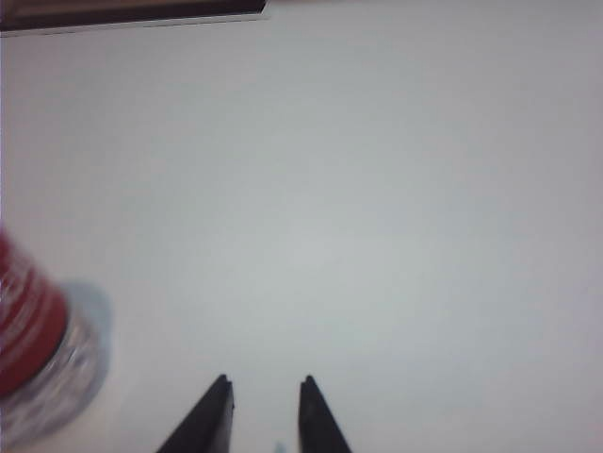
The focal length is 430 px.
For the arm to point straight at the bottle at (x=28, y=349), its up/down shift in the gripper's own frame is 1.4 in down.
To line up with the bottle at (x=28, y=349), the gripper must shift left.
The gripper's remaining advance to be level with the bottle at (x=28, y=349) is 1.7 in.
